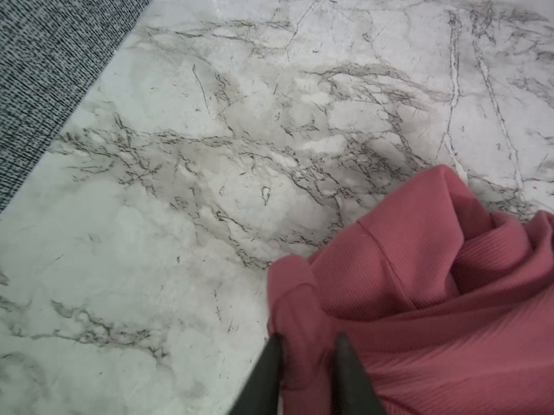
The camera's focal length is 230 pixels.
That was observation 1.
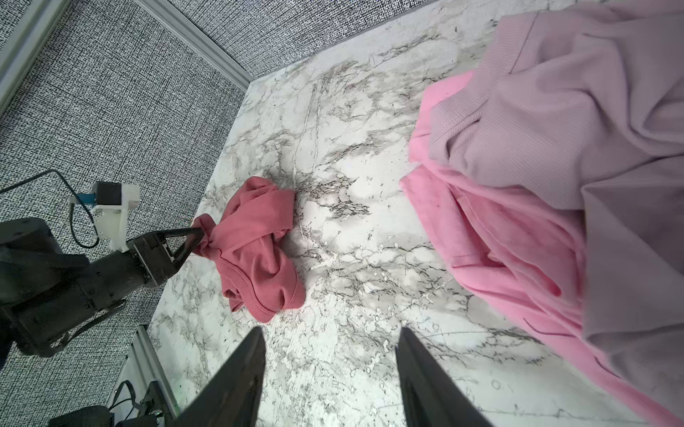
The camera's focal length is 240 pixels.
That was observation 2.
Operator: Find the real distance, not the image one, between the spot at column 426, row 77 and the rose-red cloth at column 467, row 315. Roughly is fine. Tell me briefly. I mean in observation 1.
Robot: Best guess: 22 cm.
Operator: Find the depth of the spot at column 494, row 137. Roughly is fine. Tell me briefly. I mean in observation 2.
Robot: 17 cm.
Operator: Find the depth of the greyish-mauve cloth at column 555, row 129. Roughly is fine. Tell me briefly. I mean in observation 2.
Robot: 14 cm, roughly.
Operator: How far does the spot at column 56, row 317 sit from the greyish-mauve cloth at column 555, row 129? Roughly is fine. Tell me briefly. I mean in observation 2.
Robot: Close to 48 cm.
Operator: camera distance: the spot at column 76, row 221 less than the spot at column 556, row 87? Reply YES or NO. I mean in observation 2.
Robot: NO
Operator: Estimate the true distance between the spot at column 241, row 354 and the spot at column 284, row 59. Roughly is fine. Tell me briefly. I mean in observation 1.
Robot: The distance is about 26 cm.
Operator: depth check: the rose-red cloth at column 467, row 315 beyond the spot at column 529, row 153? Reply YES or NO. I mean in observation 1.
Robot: NO
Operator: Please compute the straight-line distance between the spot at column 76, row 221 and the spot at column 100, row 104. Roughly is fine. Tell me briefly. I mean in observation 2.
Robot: Estimated: 26 cm.
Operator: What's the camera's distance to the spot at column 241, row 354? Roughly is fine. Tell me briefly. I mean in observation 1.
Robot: Maybe 17 cm.
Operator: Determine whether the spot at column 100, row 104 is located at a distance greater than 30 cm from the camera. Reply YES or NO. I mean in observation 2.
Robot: YES
